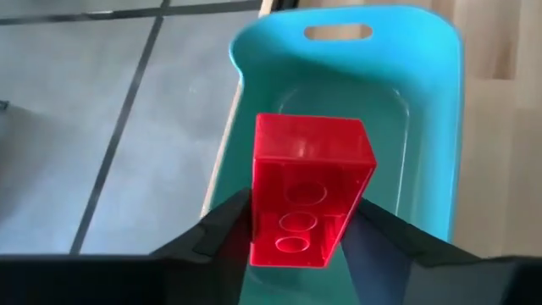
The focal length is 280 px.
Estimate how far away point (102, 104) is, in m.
1.64
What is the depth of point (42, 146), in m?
1.74
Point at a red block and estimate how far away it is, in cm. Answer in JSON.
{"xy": [309, 191], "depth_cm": 7.7}
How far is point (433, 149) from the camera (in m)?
0.17
